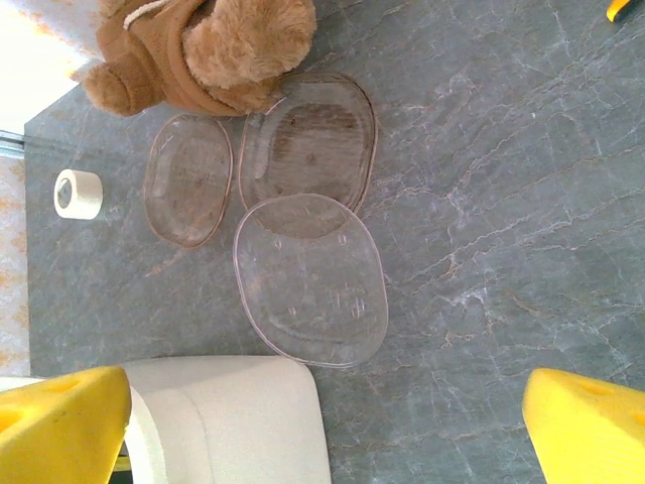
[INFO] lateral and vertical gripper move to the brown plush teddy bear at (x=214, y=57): left 8.4 cm, up 6.6 cm
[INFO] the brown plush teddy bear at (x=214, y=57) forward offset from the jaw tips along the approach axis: 25.0 cm
